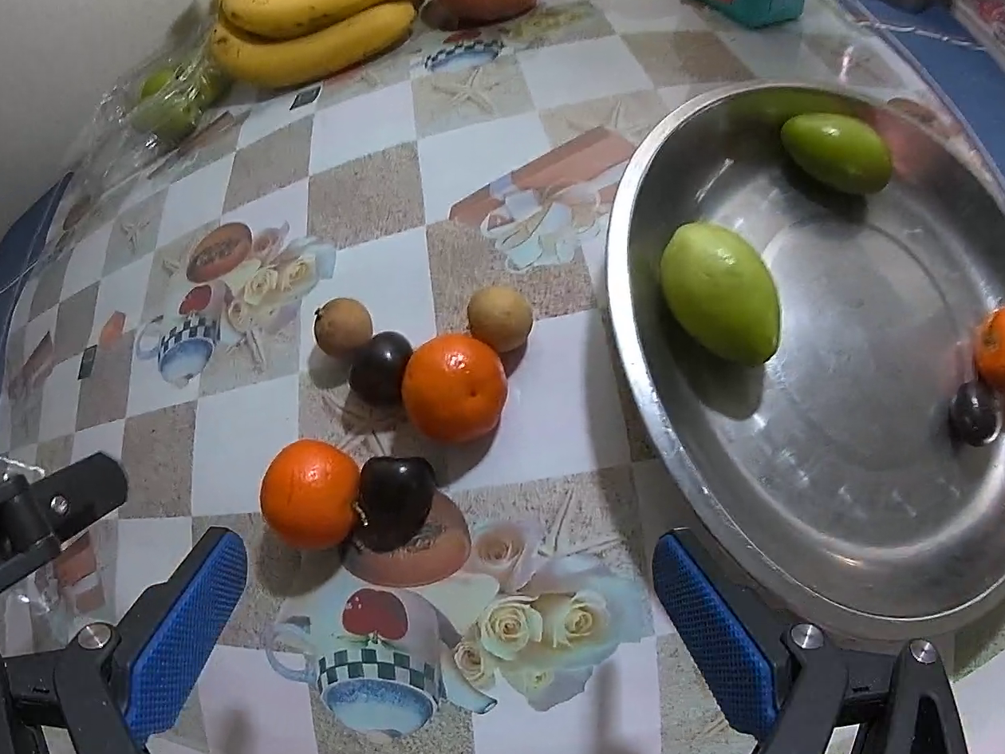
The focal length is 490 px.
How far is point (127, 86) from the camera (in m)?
0.364
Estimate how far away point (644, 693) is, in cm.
13.3
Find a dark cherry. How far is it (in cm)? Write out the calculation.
Position in the image: (379, 361)
Edge pixels: (370, 405), (388, 331)
Span in the image = sqrt((388 - 370)^2 + (405 - 331)^2) = 76 px
True span ≈ 2.8 cm
Depth = focal length * true span / span in the image = 490 * 2.8 / 76 = 18.1 cm
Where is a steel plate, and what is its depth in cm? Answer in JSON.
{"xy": [822, 465], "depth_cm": 13.6}
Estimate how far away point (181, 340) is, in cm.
24.9
